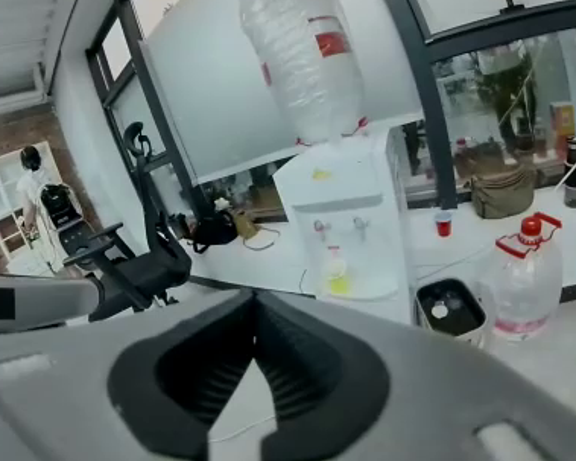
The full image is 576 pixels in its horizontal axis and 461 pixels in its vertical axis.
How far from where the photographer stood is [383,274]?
2.180ft

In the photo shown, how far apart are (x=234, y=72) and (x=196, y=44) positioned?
369mm

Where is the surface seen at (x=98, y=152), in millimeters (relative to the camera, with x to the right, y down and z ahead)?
(-1951, -726, 1777)

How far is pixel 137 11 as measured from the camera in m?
1.08

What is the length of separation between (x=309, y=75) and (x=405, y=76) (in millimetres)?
631

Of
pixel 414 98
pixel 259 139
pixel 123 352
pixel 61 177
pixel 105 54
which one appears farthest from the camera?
pixel 61 177

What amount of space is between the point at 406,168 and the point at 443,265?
488 mm

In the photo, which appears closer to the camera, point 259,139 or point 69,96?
point 259,139

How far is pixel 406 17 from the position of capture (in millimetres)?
625

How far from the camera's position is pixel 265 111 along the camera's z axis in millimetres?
1181

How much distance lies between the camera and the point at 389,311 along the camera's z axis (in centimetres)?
69.6

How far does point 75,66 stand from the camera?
54.98 inches

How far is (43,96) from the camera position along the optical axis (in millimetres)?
1614

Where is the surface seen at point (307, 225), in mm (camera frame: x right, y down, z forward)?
(58, -13, 685)

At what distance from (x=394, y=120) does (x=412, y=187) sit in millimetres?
356

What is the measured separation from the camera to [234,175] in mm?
1611

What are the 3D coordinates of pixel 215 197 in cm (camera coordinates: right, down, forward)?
(-60.0, -26.6, 181.4)

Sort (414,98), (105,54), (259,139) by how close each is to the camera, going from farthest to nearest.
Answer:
1. (105,54)
2. (259,139)
3. (414,98)

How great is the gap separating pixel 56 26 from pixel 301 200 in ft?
9.43

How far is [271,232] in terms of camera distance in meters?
1.41

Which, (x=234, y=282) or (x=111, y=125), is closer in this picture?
(x=234, y=282)

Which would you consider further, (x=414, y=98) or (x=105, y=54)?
(x=105, y=54)

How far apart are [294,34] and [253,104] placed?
84.0 centimetres
